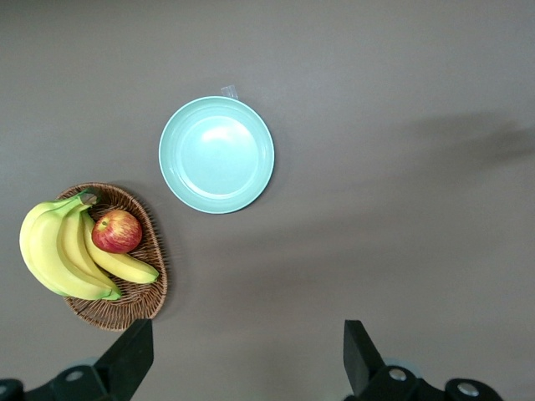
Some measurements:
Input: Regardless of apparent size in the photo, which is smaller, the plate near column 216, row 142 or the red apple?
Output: The red apple
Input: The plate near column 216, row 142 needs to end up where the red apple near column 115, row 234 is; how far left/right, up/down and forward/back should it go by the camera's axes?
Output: 15.8cm left, 15.7cm down and 3.7cm back
